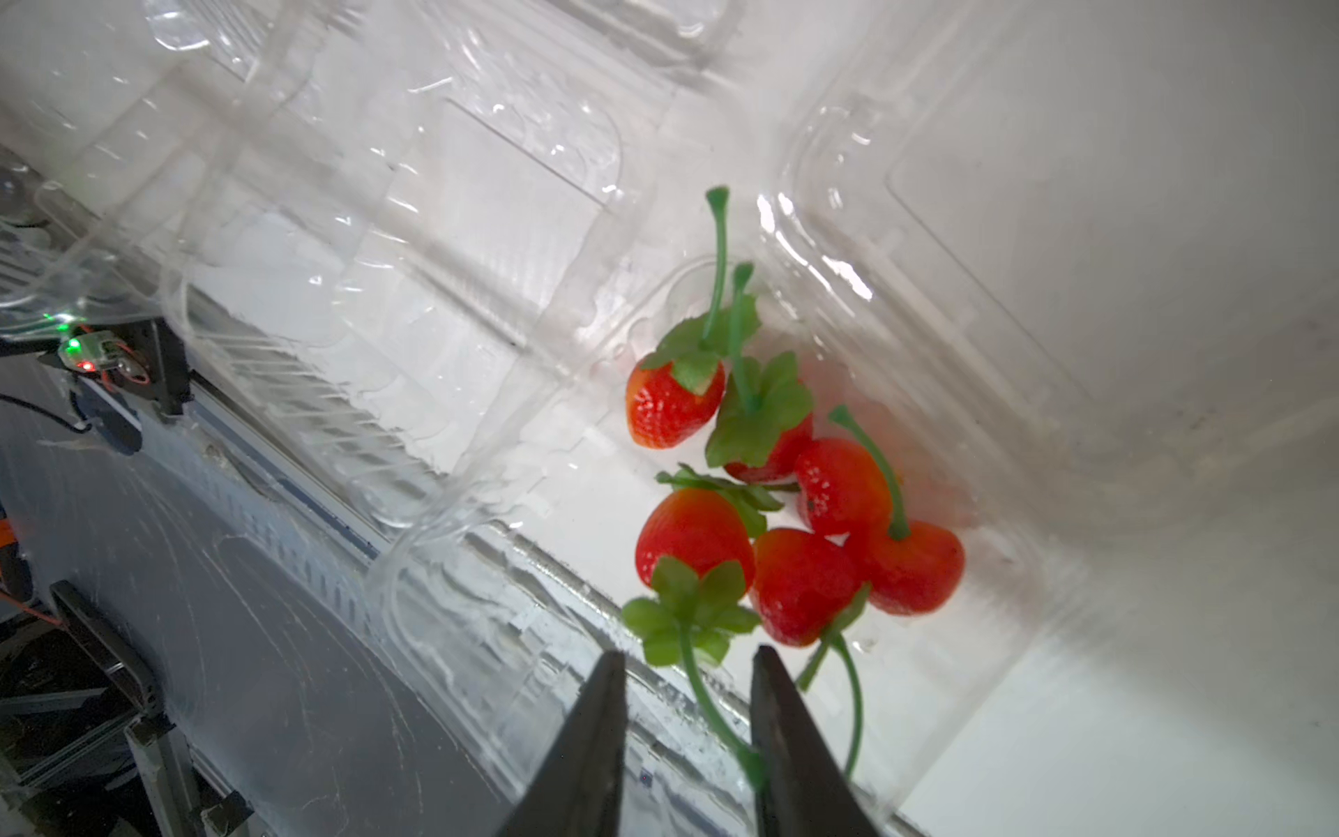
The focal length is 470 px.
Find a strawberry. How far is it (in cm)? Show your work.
Location: (806, 585)
Edges: (761, 618), (830, 542)
Apparent span = sqrt((830 - 761)^2 + (618 - 542)^2) = 103 px
Real span: about 2.2 cm
Depth = focal length * real span / apparent span = 470 * 2.2 / 103 = 10.0 cm
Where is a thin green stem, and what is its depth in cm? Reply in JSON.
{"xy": [899, 530], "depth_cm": 10.8}
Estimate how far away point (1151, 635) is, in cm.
10.7
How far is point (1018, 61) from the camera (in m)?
0.09
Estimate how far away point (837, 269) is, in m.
0.11
